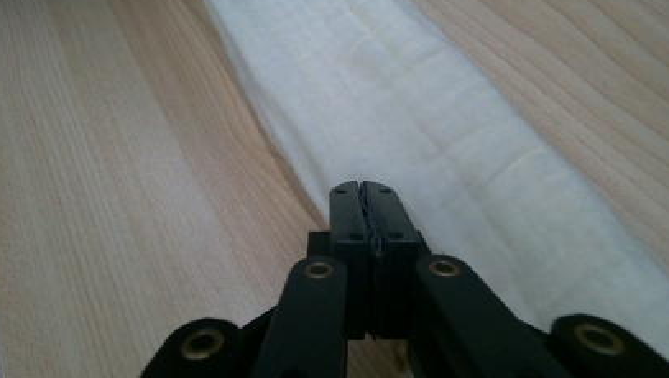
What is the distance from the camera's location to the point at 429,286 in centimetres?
6.4

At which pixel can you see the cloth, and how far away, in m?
[408, 94], 0.114 m

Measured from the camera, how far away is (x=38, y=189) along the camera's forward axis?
13.5 centimetres

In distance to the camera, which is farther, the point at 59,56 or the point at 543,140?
the point at 59,56

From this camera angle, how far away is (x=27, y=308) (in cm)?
11.9

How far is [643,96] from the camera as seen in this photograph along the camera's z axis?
0.12m

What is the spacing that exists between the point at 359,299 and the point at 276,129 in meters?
0.08

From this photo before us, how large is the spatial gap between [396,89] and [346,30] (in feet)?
0.12

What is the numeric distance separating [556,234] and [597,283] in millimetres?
14

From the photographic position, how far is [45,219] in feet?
0.43

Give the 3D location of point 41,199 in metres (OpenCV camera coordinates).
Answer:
(-0.111, 0.004, 0.133)

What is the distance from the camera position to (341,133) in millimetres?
113

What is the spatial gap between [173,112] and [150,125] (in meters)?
0.01

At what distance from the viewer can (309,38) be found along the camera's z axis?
0.14 metres

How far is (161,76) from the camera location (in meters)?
0.15

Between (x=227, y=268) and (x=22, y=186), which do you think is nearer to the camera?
(x=227, y=268)

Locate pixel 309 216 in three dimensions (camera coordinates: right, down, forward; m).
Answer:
(-0.008, 0.009, 0.119)
